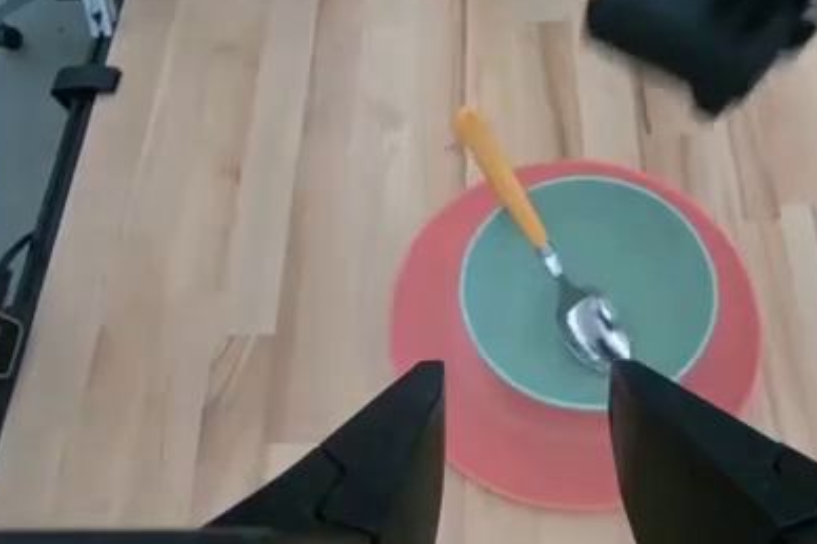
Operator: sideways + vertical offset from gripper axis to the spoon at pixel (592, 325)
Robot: Right: 6.7 centimetres; down: 13.2 centimetres.
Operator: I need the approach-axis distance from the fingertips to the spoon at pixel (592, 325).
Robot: 30.5 centimetres.
